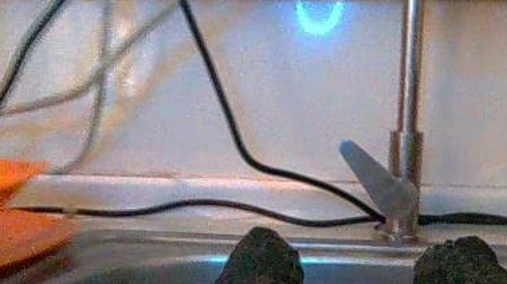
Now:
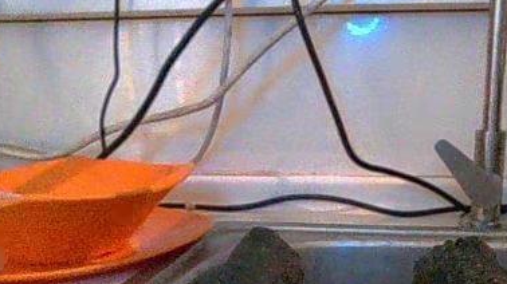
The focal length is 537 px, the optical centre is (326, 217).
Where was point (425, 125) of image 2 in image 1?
[337, 124]
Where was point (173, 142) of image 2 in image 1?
[53, 137]
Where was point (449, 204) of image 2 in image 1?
[364, 213]
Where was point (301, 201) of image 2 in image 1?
[199, 207]
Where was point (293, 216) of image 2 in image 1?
[184, 225]
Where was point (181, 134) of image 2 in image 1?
[61, 128]
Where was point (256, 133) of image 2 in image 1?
[146, 129]
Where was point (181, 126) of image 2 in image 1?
[58, 119]
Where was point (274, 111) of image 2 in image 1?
[166, 104]
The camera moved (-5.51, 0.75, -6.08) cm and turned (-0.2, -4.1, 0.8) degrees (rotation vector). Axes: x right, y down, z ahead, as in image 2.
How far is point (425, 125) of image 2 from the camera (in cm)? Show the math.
Match in image 1: (337, 124)
Lens distortion: small
Without the rotation = (337, 124) rotated by (0.2, 4.1, -0.8) degrees = (374, 121)
Disparity in x = 374 − 425 = -51 px
Pixels from centre = 374 − 326 = 48 px
Depth = (focal length × move right − pixels from centre × move ahead) / disparity = (537 × (-5.51) − 48 × (-6.08)) / (-51) = (-2958.87 − (-291.84)) / (-51) = -2667.03 / (-51) = 52.3 cm
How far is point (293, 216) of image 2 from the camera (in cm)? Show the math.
Match in image 1: (184, 225)
Lens distortion: small
Without the rotation = (184, 225) rotated by (0.2, 4.1, -0.8) degrees = (225, 225)
Disparity in x = 225 − 293 = -68 px
Pixels from centre = 225 − 326 = -101 px
Depth = (focal length × move right − pixels from centre × move ahead) / disparity = (537 × (-5.51) − (-101) × (-6.08)) / (-68) = (-2958.87 − 614.08) / (-68) = -3572.95 / (-68) = 52.5 cm
